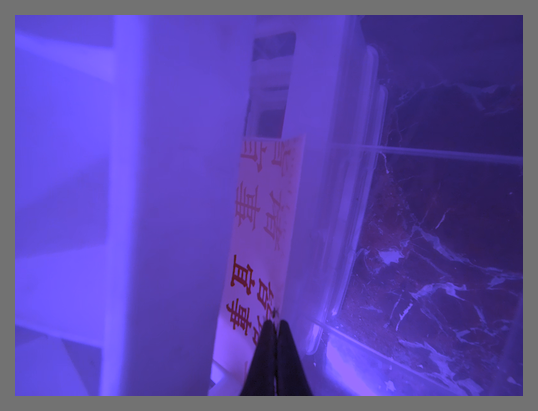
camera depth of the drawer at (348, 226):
0.23 meters
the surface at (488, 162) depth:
0.17 meters
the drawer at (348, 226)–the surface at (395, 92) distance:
0.13 meters
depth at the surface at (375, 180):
0.22 meters
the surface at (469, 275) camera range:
0.18 meters
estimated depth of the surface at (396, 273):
0.21 meters
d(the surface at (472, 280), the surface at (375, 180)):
0.11 meters
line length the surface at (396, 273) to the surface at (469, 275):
0.06 meters
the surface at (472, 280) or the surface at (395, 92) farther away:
the surface at (395, 92)
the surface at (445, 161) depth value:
0.19 meters
